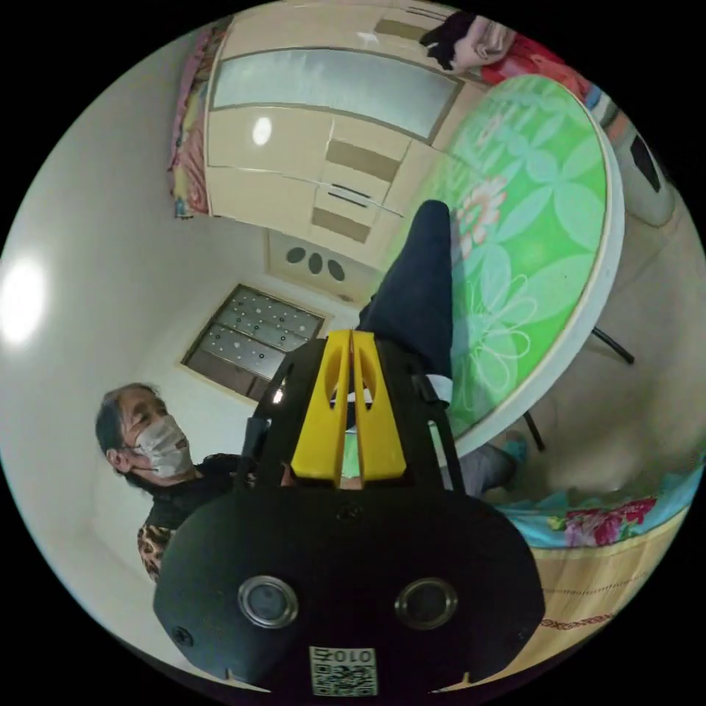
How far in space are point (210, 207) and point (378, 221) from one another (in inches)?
61.97

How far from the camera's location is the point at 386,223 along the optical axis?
50.10 inches

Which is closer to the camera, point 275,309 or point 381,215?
point 381,215

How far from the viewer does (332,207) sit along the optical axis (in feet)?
4.106

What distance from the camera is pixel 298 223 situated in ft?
4.673

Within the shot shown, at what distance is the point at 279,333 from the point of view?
291.7 centimetres

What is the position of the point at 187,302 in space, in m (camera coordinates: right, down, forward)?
(-2.631, -0.922, 2.533)

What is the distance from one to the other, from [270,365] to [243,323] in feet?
2.603

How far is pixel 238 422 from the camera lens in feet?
7.397

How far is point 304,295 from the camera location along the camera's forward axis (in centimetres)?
313.8

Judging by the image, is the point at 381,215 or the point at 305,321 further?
the point at 305,321

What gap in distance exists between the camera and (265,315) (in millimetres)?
2938

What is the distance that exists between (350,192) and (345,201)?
8.4 centimetres

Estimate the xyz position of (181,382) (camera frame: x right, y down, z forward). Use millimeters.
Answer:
(-2314, 285, 2157)

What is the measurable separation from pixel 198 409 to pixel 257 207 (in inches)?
93.43

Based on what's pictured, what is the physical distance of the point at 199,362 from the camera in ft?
7.873

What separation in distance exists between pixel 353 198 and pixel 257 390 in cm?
241.1

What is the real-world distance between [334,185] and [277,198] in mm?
488

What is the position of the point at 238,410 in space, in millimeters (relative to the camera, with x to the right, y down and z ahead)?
(-1458, 617, 2299)

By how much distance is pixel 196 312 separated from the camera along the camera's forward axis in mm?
2554
